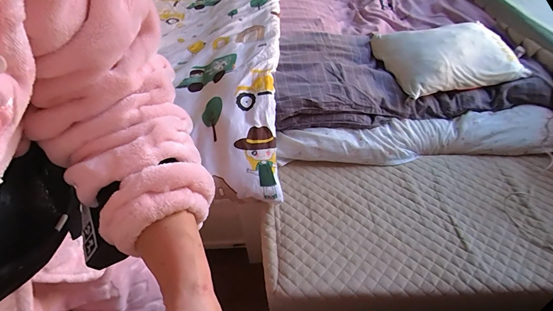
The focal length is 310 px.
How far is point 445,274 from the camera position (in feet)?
2.094

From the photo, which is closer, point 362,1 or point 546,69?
point 546,69

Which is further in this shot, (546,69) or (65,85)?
(546,69)

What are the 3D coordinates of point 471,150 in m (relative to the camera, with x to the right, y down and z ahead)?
(0.531, -0.013, 0.841)

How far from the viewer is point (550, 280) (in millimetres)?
624

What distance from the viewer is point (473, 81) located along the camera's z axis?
34.35 inches

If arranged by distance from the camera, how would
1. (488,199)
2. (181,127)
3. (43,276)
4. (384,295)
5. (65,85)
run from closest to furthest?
(65,85) → (181,127) → (43,276) → (384,295) → (488,199)

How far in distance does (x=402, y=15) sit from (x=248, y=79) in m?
0.759

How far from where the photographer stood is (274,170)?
763 millimetres

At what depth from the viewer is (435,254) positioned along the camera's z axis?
668 mm

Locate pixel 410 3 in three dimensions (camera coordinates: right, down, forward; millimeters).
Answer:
(549, -622, 1265)

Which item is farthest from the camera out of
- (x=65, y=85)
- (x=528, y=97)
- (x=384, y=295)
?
(x=528, y=97)

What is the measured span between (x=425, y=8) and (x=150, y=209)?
54.76 inches

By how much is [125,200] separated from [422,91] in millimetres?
844

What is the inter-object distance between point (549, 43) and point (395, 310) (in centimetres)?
89.5

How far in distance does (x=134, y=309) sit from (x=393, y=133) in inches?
28.93

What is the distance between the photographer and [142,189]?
0.754 feet

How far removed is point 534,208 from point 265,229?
2.076ft

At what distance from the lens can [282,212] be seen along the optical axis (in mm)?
753

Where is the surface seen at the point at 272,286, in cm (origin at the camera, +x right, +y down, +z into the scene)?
(-0.9, 27.6, 65.1)

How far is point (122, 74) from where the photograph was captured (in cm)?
24.3

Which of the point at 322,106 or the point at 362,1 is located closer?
the point at 322,106

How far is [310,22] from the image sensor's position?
3.724 feet
